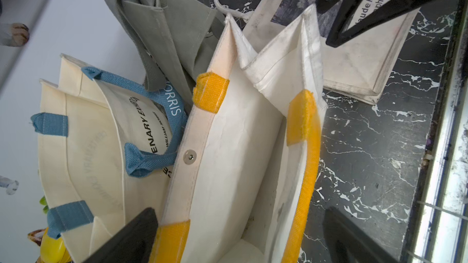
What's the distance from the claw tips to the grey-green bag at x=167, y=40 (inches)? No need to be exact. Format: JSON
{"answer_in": 8}
